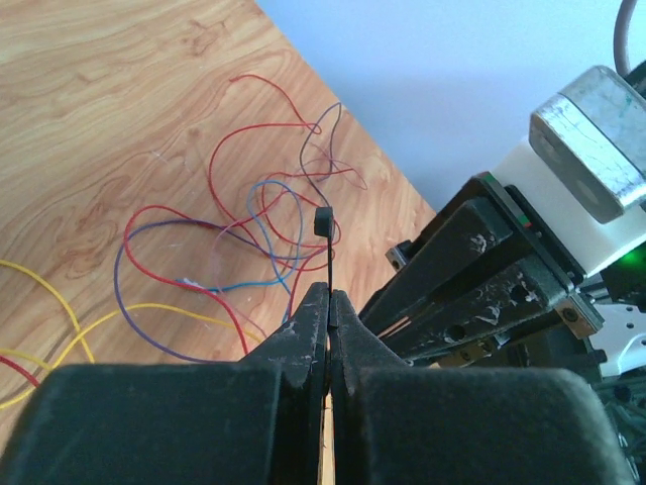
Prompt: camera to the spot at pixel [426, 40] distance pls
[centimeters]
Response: The depth is 53.9 cm.

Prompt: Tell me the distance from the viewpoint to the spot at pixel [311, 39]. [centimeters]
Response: It's 56.5 cm away.

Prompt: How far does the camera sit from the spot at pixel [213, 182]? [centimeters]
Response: Somewhere near 31.9 cm.

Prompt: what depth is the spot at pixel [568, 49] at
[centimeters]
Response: Its depth is about 51.1 cm.

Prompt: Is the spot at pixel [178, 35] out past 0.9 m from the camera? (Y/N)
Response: N

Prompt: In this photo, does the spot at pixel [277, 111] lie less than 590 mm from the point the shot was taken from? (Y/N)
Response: Y

